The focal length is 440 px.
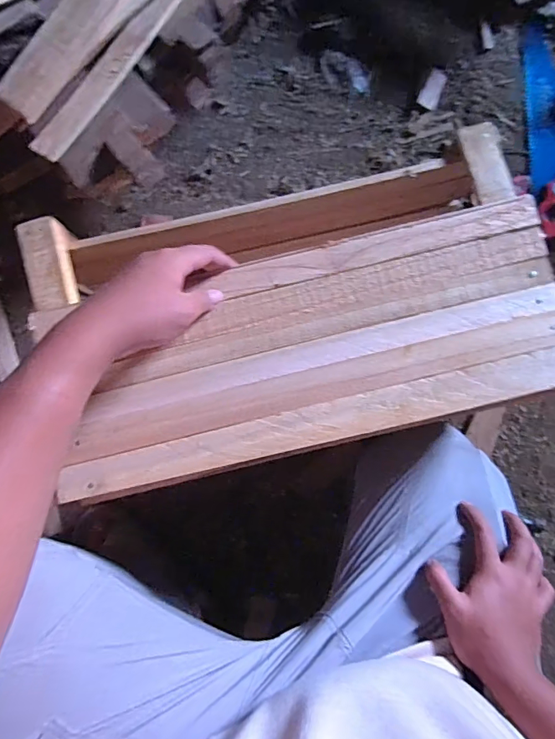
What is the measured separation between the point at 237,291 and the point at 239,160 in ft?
1.62

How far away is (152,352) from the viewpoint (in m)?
0.44

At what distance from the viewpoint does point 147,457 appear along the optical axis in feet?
1.41

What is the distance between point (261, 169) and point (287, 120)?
10.8 centimetres

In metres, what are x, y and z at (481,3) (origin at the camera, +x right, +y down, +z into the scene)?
(0.395, -0.709, 0.836)

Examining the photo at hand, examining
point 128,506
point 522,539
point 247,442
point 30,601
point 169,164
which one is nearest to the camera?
point 30,601

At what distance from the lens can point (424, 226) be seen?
0.44m

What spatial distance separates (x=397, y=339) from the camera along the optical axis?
42.8 centimetres

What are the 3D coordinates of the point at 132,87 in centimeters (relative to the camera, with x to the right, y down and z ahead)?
(-15.3, -29.7, 46.5)

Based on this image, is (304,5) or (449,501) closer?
(449,501)

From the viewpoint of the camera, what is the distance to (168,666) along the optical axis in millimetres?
387

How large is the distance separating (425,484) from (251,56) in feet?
2.77

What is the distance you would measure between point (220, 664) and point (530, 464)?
0.60 metres

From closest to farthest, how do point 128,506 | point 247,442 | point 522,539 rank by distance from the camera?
point 247,442
point 522,539
point 128,506

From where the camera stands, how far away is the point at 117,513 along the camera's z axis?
0.70 meters

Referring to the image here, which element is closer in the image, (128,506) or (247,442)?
(247,442)

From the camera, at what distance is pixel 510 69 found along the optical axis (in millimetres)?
809

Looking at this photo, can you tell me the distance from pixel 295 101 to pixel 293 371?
2.136 feet

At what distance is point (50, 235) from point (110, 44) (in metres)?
0.20

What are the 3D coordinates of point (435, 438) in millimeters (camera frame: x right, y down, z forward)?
(239, 104, 662)

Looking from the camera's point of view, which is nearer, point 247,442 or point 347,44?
point 247,442

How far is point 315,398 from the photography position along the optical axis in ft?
1.40

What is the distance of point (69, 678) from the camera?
331 mm
